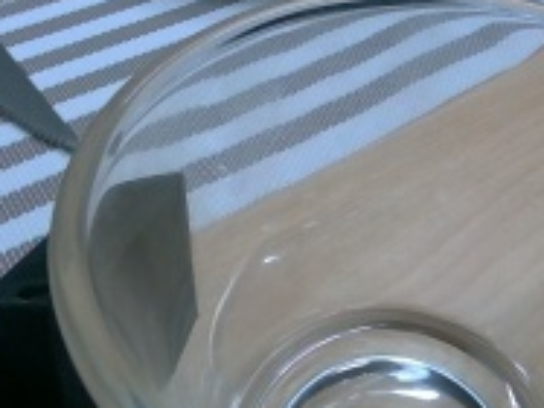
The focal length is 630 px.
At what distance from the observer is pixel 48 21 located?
275mm

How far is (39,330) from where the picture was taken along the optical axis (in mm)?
68

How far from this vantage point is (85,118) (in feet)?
0.767

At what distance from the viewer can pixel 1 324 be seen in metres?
0.068

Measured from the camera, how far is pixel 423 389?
0.461 ft

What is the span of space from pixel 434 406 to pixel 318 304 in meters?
0.036

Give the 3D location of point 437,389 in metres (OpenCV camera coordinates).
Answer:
(0.038, 0.042, 0.140)

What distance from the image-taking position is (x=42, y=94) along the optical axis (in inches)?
9.48

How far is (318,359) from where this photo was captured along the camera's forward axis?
14.7cm

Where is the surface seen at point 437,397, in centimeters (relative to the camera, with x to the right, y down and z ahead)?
(3.7, 4.3, 13.8)

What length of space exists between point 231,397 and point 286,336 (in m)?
0.021

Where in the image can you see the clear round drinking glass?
[452, 284]

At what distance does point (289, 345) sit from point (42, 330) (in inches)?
3.40

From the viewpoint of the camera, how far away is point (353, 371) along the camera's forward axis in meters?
0.146
